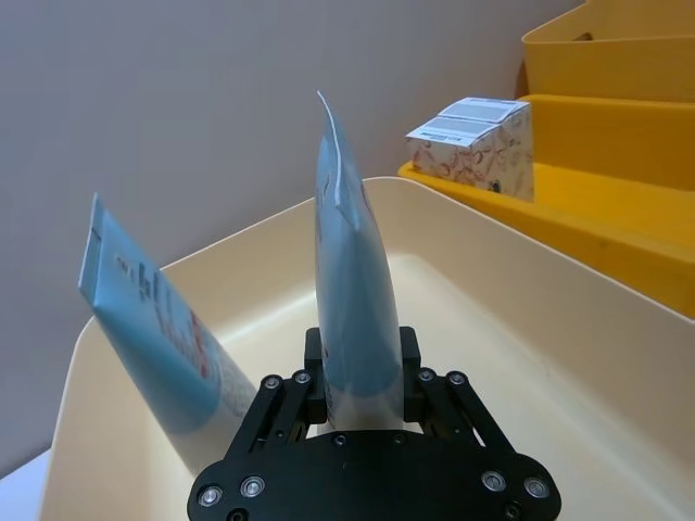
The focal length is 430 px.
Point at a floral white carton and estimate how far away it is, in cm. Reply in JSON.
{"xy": [476, 143], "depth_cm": 28.5}
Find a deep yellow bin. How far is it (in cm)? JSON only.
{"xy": [628, 49], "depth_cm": 32.5}
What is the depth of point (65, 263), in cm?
27.2
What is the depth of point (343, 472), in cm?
11.6
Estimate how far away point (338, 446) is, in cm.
12.4
